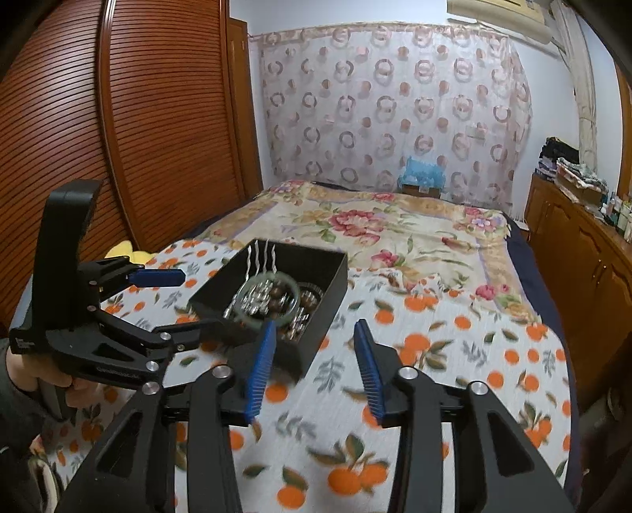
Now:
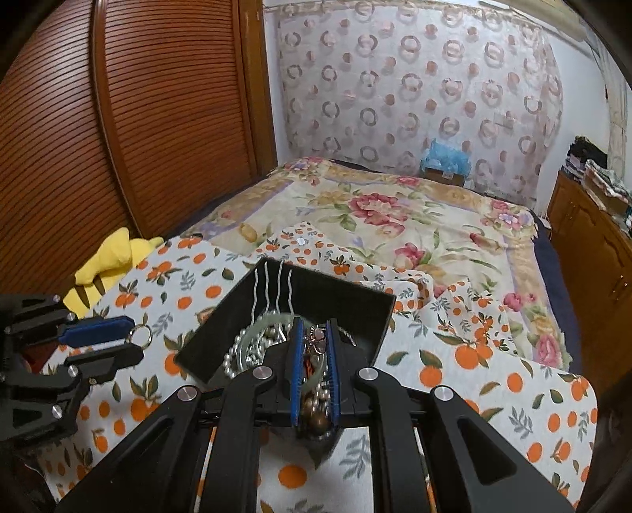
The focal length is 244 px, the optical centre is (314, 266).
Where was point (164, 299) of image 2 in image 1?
hidden
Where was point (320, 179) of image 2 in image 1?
[303, 200]
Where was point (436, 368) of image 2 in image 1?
[388, 311]
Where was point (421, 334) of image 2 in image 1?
[375, 289]
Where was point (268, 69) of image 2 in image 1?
[253, 98]
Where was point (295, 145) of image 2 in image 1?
[279, 170]
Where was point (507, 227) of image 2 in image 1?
[480, 230]
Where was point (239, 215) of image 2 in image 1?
[229, 233]
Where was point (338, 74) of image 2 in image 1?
[318, 100]
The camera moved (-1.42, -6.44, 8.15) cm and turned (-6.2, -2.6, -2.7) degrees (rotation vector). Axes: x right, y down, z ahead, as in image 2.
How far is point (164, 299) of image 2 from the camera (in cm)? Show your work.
Same point in image 1: hidden, so can't triangulate
Depth: about 27.2 cm
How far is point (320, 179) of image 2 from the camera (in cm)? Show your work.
Same point in image 1: (303, 200)
Lens distortion: small
Without the rotation = (303, 200) rotated by (6.2, 2.6, 2.7) degrees = (318, 171)
Disparity in y = 171 - 179 = -8 px, too small to triangulate
Depth: about 119.4 cm
